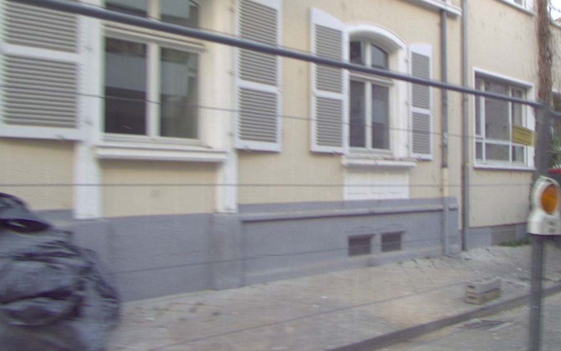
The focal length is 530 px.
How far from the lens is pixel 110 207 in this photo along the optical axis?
633cm

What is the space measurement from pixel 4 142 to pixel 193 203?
2.28 meters

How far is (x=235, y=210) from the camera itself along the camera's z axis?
730cm

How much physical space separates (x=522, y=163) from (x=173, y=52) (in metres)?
9.40

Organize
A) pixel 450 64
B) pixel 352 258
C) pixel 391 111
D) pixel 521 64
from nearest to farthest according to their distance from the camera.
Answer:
pixel 352 258, pixel 391 111, pixel 450 64, pixel 521 64

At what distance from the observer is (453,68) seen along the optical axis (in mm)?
10737

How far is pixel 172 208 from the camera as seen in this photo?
6770 mm

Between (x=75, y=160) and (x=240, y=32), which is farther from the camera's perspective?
(x=75, y=160)

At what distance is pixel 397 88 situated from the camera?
32.0 feet

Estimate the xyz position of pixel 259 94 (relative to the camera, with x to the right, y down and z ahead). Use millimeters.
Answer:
(-288, -1110, 7541)

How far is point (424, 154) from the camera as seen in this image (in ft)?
32.7

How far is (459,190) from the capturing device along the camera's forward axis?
10.7 m

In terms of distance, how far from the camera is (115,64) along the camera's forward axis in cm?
1095

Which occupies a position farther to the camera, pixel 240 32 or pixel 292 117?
pixel 292 117

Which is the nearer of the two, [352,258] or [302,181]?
[302,181]

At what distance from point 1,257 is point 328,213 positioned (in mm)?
4832

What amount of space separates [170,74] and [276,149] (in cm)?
200

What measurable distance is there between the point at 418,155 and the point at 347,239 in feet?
7.79

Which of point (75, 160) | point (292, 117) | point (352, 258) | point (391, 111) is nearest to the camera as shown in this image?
point (75, 160)

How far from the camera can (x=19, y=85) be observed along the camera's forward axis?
567cm

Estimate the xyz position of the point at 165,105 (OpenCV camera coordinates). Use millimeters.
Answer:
(-1738, -1037, 8166)

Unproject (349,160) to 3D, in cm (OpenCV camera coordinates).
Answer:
(112, -24, 850)

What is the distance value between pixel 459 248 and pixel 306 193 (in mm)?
4153
